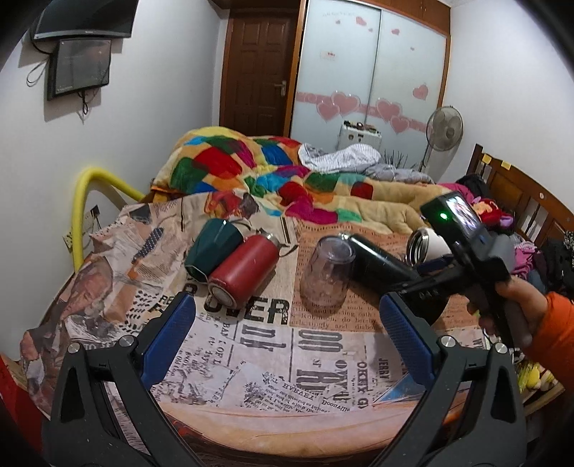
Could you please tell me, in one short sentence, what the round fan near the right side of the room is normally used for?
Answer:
It is normally used to move air and keep people cool.
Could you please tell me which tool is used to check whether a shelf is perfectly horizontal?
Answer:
A spirit level.
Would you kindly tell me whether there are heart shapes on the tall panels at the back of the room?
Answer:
Yes, there are.
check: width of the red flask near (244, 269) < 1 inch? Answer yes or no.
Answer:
No.
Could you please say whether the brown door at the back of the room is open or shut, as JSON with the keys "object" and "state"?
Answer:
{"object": "brown door", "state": "shut"}
